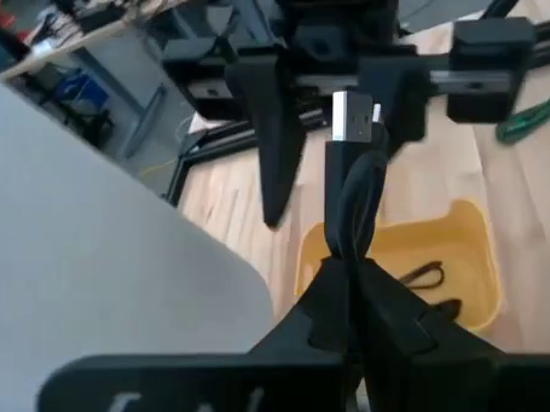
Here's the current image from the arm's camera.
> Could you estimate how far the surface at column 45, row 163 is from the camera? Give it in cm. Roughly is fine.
18 centimeters
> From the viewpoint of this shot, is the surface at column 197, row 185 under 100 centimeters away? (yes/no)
yes
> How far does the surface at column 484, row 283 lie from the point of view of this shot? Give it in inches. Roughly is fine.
16 inches
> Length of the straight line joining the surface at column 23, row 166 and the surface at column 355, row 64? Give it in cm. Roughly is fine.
16 centimeters
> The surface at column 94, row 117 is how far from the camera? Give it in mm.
3138 millimeters
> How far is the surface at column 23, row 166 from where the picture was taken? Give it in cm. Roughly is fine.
17 centimeters
